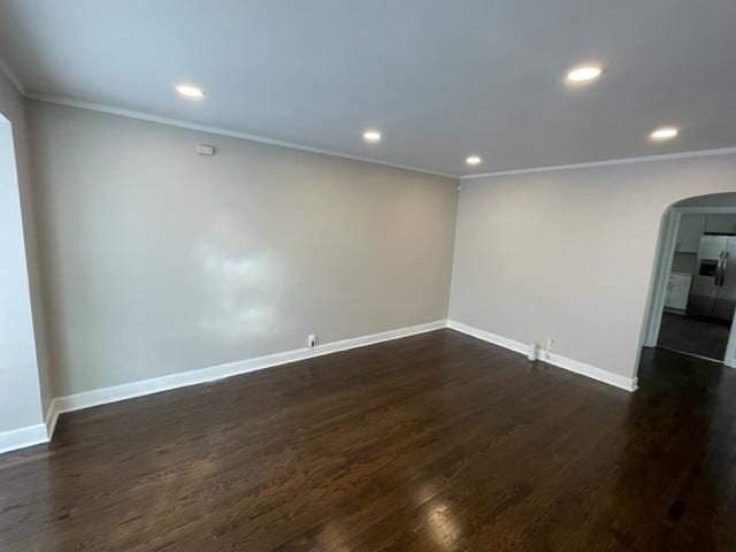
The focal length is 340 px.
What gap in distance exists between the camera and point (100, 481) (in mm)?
2141

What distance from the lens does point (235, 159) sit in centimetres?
337

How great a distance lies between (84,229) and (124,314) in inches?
30.8

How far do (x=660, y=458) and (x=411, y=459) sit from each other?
1.96 m

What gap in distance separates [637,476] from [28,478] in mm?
4080

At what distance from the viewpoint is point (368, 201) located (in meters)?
4.41

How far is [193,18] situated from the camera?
1.45 m

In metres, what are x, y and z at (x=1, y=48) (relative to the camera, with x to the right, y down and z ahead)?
(-1.95, -1.21, 1.79)

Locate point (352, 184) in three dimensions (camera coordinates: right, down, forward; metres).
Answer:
(-0.20, -1.15, 4.24)

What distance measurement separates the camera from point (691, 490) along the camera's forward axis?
90.0 inches

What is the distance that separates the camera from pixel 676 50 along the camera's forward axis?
58.9 inches

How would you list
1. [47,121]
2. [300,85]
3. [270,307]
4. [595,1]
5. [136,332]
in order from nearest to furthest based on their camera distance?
[595,1]
[300,85]
[47,121]
[136,332]
[270,307]

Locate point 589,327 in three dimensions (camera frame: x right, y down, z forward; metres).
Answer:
(2.66, 0.62, 4.05)

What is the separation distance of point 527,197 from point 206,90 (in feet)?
13.1

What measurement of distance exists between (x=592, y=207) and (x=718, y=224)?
17.1 ft

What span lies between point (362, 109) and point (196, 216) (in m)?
1.89

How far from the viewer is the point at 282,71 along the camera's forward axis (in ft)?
6.37

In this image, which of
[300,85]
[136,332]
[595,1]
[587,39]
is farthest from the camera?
[136,332]

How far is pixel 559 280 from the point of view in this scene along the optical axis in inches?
169

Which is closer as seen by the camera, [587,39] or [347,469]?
[587,39]

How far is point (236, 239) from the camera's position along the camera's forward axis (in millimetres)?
3482

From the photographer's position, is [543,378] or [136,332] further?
[543,378]
